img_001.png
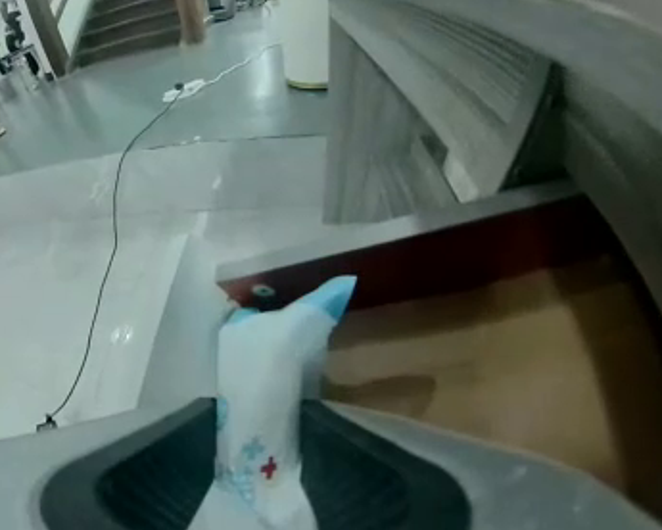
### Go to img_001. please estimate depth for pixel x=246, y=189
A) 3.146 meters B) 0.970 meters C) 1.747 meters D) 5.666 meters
B

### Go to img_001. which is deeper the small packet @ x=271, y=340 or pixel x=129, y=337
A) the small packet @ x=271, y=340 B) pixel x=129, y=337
B

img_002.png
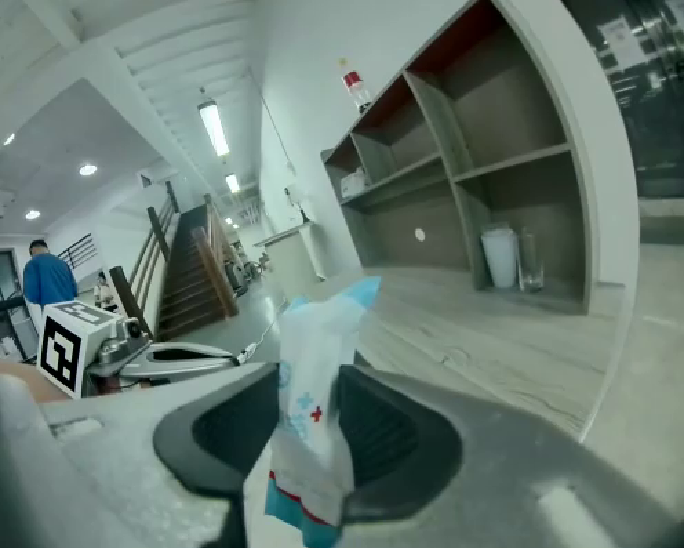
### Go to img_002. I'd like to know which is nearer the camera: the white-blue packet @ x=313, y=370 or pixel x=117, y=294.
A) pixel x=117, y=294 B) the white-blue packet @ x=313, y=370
B

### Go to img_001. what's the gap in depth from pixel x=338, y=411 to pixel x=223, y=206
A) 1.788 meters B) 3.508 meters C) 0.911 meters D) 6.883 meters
C

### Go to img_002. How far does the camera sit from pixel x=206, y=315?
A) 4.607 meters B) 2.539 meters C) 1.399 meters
B

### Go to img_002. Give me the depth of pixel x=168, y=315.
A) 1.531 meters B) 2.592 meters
B

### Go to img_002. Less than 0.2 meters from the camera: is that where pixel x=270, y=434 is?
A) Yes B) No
A

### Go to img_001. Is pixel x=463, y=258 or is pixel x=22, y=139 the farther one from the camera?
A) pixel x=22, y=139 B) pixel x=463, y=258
A

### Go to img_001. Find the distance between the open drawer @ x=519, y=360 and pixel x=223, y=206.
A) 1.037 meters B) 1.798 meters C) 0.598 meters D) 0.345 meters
A

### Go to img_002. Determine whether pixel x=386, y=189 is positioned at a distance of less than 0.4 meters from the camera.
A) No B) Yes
A

